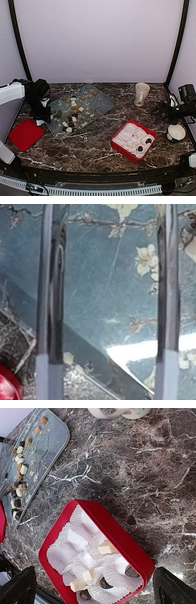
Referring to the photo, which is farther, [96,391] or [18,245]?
[96,391]

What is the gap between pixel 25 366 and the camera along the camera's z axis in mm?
173

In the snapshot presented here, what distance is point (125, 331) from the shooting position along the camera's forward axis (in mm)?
166

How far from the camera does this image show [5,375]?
0.532 feet

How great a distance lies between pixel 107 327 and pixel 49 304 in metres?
0.092

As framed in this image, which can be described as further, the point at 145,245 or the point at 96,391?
the point at 96,391

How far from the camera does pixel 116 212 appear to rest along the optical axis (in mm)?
148

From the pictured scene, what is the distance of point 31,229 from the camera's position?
0.147m

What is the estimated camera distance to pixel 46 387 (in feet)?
0.220

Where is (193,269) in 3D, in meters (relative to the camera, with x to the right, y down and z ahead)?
(0.052, -0.018, 0.158)

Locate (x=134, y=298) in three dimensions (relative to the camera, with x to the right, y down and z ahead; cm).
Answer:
(2.0, -0.2, 16.1)

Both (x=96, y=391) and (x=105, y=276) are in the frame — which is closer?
(x=105, y=276)

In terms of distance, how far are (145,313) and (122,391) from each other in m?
0.045

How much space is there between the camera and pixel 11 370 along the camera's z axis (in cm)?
17.3

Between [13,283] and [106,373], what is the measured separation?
0.228ft

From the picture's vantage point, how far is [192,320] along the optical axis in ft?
0.548

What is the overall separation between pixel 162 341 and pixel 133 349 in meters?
0.101

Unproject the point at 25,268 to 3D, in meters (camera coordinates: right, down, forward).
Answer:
(-0.037, -0.017, 0.153)

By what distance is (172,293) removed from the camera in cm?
7.4

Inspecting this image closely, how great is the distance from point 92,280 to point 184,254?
50 mm

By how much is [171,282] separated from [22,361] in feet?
0.402
